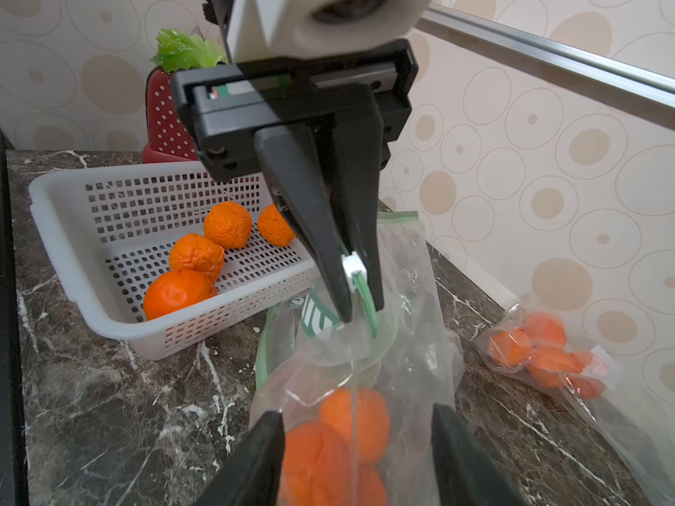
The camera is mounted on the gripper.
What's the approach-axis offset to the orange @ (228, 223) from the fingertips? Use inches. 14.3
Does the end effector need a leftward or rightward shift to align with the bag @ (531, 349)? right
Please estimate how far the bag @ (531, 349) lies ahead of the gripper tips along its pointing axis. Use inches. 11.1
Left/right offset of the orange @ (228, 223) with respect to the end effector? Use inches. 8.0 left
